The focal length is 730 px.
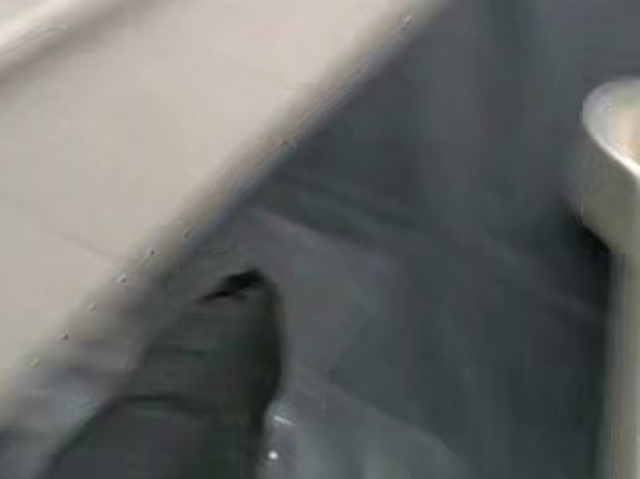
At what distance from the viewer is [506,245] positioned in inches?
9.99

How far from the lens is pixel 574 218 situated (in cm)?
26.2

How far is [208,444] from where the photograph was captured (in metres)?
0.072

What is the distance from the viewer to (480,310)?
0.235m

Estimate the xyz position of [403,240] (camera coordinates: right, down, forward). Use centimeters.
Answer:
(3.0, 0.1, 25.7)

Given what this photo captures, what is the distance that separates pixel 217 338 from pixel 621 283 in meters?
0.193

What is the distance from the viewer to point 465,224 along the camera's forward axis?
0.261 meters

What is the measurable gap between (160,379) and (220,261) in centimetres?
18.1

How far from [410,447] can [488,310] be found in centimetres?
5.6

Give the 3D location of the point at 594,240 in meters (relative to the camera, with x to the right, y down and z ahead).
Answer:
(0.100, 0.001, 0.253)

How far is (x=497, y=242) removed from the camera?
0.255m

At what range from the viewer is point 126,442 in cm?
6.7

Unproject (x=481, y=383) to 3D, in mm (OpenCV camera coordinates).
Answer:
(49, 44, 216)

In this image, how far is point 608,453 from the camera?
0.198 meters

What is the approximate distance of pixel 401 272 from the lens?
247 mm
